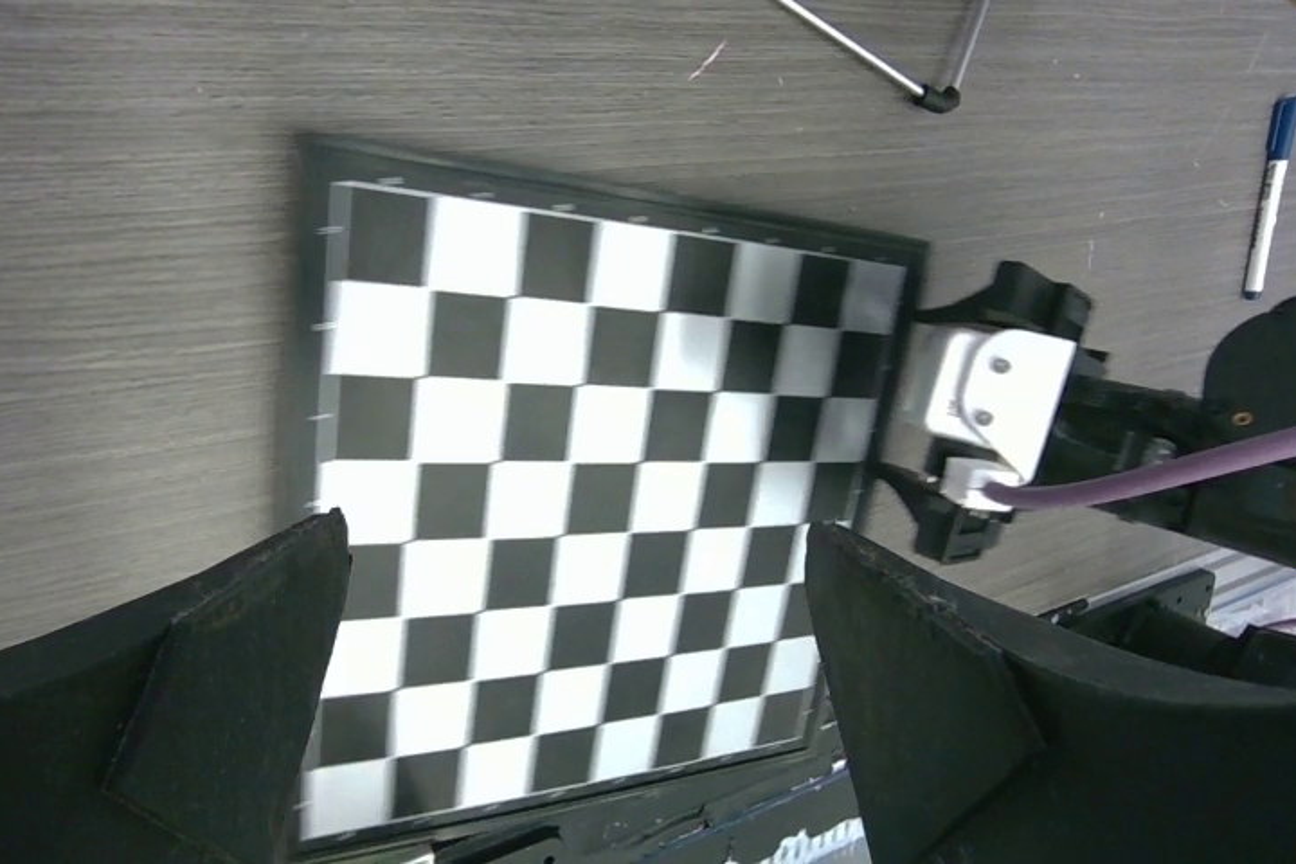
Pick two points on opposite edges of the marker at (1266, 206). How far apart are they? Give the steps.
Physical size ≈ 13.8 cm
Edge pixels: (1247, 297), (1289, 98)
Size in pixels = √((1289 − 1247)² + (297 − 98)²) = 203 px
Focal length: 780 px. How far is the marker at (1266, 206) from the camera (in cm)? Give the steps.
Distance = focal length × physical size ÷ size in pixels = 780 × 13.8 ÷ 203 = 53.0 cm
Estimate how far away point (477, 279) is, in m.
0.318
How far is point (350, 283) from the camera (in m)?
0.300
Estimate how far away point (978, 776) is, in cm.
8.4
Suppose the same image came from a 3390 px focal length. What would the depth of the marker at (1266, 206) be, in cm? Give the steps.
Distance = focal length × physical size ÷ size in pixels = 3390 × 13.8 ÷ 203 = 230.5 cm
